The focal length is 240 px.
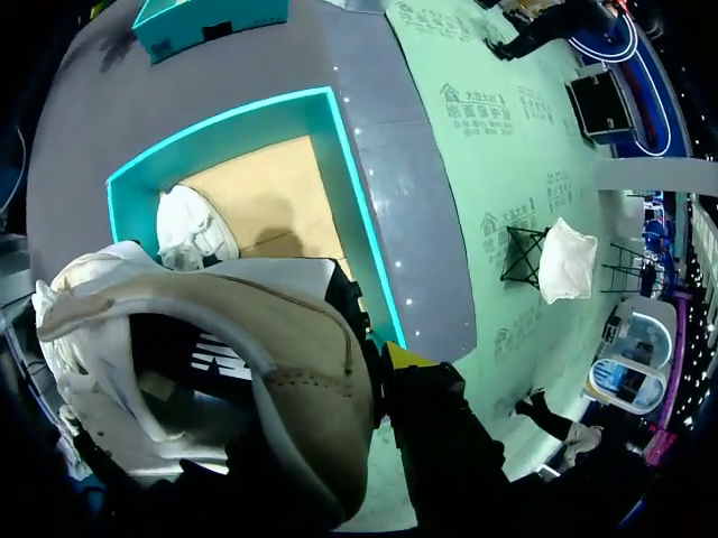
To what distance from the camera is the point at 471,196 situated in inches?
55.97

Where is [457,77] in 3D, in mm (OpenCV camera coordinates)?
(696, -1352, 1308)

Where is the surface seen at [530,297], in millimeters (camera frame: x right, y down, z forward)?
(1521, 364, 1783)

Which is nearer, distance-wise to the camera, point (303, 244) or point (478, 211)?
point (303, 244)

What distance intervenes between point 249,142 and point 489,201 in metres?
1.608

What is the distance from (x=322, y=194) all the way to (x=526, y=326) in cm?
231.1

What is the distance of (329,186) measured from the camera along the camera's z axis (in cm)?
32.5

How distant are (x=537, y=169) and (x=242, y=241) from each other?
2405 millimetres

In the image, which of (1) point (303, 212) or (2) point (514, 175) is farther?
(2) point (514, 175)

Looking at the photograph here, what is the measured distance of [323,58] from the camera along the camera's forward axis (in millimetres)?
332

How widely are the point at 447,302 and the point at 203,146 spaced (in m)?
1.466

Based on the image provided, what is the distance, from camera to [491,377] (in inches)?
68.75

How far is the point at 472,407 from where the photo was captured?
68.26 inches

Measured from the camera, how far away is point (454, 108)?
1.322 m

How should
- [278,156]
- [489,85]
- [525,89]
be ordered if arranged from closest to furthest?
1. [278,156]
2. [489,85]
3. [525,89]

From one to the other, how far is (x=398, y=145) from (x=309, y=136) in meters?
1.008

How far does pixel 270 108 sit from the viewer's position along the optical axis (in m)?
0.210

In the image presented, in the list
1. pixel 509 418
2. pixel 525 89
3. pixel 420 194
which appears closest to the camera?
pixel 420 194

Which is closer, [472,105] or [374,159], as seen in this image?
[374,159]

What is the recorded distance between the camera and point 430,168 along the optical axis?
128.6 centimetres

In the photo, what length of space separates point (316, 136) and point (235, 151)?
0.124 meters

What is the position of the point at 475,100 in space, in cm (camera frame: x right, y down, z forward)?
(84.2, -120.0, 137.7)

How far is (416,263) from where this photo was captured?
4.335 ft
